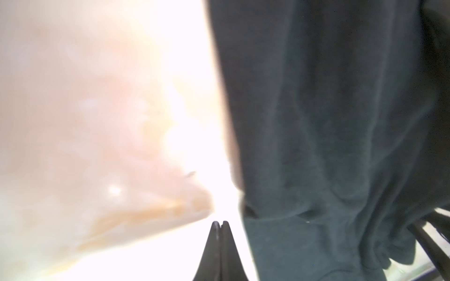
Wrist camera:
| side shift to align with the black garment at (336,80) | 0.072 meters to the right |
| Cam-frame fingertip up/down to face the black garment | up |
